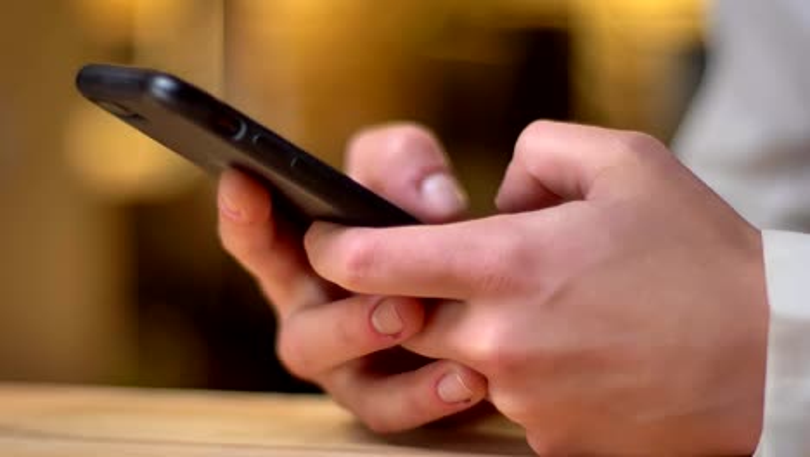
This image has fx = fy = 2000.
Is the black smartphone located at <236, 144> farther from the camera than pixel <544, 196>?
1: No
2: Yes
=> 1
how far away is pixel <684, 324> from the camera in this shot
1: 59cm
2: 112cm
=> 1
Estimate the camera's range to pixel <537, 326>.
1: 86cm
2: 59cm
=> 2
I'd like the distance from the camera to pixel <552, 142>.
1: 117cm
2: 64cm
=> 2
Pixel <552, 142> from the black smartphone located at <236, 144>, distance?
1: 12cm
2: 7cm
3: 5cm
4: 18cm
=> 1
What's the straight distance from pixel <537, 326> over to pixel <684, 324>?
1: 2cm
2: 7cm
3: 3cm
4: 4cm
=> 4
